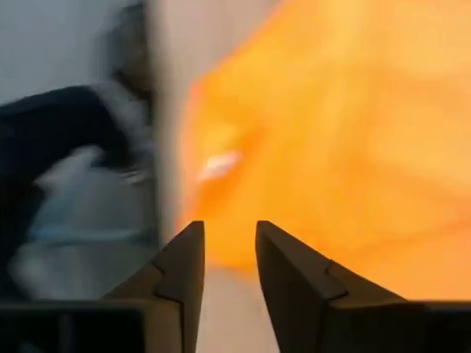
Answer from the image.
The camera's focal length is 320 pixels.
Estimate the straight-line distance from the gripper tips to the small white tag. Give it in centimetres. 12.7
